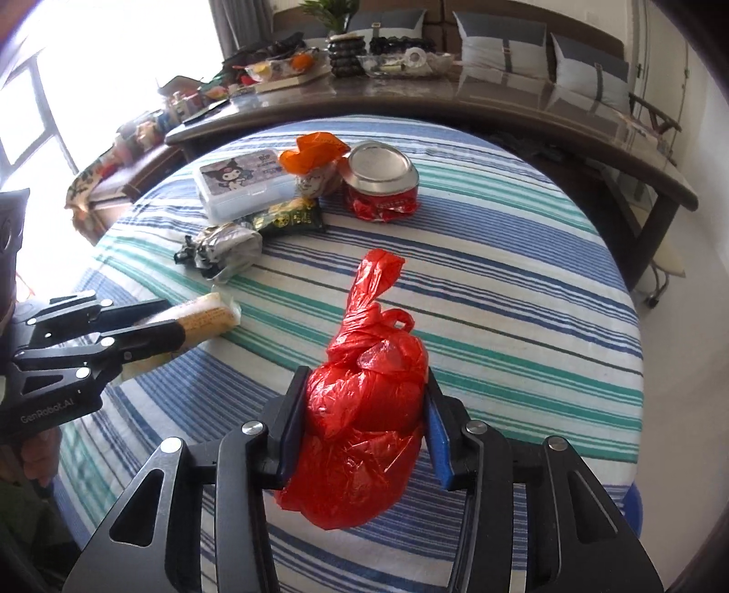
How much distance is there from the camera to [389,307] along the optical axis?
17.3 centimetres

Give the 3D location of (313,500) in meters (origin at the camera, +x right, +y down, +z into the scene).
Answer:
(-0.017, 0.069, 0.079)

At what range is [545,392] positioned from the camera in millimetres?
127

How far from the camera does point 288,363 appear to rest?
0.157 m

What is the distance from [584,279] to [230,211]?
0.296 meters

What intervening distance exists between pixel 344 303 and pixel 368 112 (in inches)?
15.46

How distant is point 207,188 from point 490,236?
23.5 cm

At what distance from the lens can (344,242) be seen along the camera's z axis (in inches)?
8.33

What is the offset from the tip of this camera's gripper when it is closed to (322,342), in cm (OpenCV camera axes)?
(-2.4, -1.3, 3.4)

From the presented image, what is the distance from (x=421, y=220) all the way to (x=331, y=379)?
16.2cm

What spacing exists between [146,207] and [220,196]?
0.852 feet

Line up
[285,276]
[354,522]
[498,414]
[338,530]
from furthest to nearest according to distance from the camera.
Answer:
[285,276] > [498,414] > [338,530] > [354,522]

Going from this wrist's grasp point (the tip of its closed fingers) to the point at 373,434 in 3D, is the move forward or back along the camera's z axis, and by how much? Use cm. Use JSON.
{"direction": "back", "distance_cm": 4.0}

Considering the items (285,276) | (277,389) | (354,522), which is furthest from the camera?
(285,276)

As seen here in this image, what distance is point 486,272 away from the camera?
0.182m

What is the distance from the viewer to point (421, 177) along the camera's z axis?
10.26 inches

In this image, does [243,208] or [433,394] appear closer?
[433,394]

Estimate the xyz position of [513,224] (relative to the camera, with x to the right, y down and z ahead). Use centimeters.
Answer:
(12.9, -6.6, 20.9)

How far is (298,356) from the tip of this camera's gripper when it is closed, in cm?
4.9

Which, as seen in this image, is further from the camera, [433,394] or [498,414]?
[498,414]

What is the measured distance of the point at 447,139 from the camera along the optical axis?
0.319 meters

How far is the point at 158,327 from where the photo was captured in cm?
12.4

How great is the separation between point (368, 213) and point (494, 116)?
321 mm

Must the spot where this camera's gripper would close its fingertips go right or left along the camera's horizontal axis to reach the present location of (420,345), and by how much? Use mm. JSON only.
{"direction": "right", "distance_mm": 22}

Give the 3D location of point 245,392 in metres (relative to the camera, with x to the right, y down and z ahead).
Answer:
(-0.067, 0.053, 0.147)

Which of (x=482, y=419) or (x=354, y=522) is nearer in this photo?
(x=354, y=522)

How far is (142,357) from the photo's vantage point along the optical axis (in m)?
0.114
